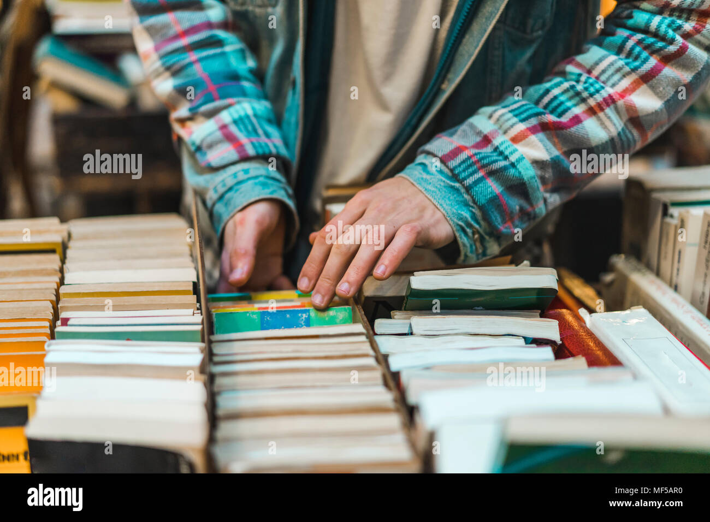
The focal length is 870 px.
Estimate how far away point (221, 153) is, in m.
0.83
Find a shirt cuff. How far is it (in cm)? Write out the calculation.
Position in the image: (241, 191)
Edges: (184, 172), (295, 208)
Size in pixels = sqrt((295 - 184)^2 + (208 - 172)^2) = 117 px
Actual size: about 11.0 cm
Distance from the camera = focal length * actual size / size in pixels = 870 * 11.0 / 117 = 81.8 cm
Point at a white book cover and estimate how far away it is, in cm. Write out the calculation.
Position in the image: (471, 356)
Edges: (387, 360), (551, 351)
Size in pixels = sqrt((551 - 387)^2 + (360 - 351)^2) = 164 px
Actual size: about 12.0 cm
Distance from the camera = focal length * actual size / size in pixels = 870 * 12.0 / 164 = 63.7 cm
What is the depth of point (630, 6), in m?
0.78
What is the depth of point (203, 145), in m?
0.84
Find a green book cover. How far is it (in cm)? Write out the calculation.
Position in the image: (478, 298)
Edges: (404, 298), (554, 297)
Size in pixels = sqrt((554 - 404)^2 + (298 - 297)^2) = 150 px
Actual size: about 11.7 cm
Distance from the camera = focal length * actual size / size in pixels = 870 * 11.7 / 150 = 67.9 cm
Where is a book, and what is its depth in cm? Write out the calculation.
Position in the image: (536, 402)
Edges: (419, 406), (657, 398)
Size in pixels = sqrt((657 - 419)^2 + (406 - 398)^2) = 238 px
Actual size: about 14.9 cm
Distance from the camera = focal length * actual size / size in pixels = 870 * 14.9 / 238 = 54.5 cm
